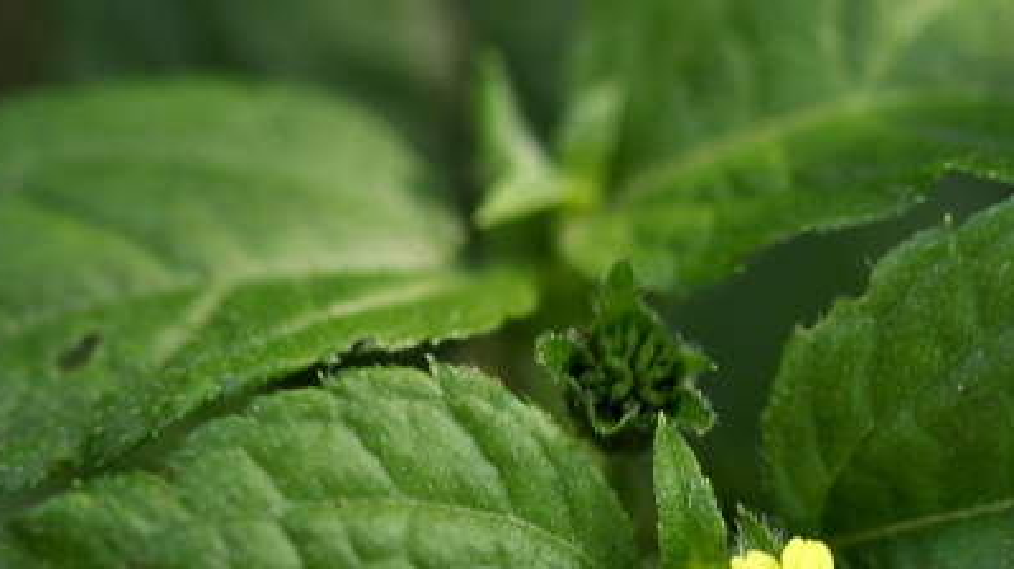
camera to the green flower bud @ (626, 367) distance pls
A. 37 centimeters
B. 14 centimeters
C. 22 centimeters
D. 60 centimeters
Answer:
B
What does the green flower bud @ (626, 367) measure across? Measure in cm. No need to be exact.
Answer:
1 centimeter
